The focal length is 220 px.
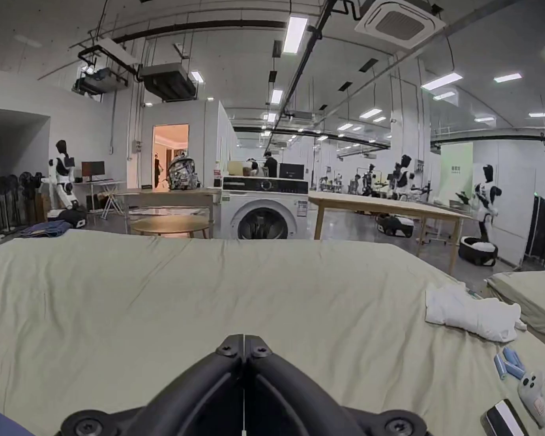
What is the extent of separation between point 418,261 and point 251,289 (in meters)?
0.743

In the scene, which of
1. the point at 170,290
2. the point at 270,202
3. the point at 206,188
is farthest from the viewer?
the point at 206,188

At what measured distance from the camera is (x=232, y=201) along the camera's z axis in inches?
58.16

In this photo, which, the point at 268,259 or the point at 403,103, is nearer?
the point at 268,259

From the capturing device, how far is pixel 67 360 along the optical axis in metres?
0.207

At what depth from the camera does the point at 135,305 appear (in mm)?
404

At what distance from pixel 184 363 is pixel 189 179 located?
1.533 m

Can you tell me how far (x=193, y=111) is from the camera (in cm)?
583.3

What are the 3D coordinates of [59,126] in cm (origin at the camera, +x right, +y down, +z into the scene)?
(-460.1, -222.7, 319.2)

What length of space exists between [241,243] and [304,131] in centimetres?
779.7

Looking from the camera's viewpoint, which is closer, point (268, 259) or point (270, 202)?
point (268, 259)

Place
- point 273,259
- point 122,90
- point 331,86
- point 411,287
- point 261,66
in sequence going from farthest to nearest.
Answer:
point 331,86
point 261,66
point 122,90
point 273,259
point 411,287

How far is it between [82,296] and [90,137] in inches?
245.02

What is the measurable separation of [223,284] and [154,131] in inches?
270.58

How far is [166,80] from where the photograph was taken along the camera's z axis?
4.427m

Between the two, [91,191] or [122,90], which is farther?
[122,90]

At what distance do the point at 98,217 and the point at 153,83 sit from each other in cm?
350.8

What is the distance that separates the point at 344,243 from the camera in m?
1.024

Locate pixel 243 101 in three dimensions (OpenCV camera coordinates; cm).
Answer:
(-103.1, -470.1, 826.3)

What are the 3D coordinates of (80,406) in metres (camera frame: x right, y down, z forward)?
(-0.249, 0.251, 0.144)

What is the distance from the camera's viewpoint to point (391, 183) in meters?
4.928

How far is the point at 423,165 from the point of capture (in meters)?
5.726

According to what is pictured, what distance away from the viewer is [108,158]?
4.978 metres
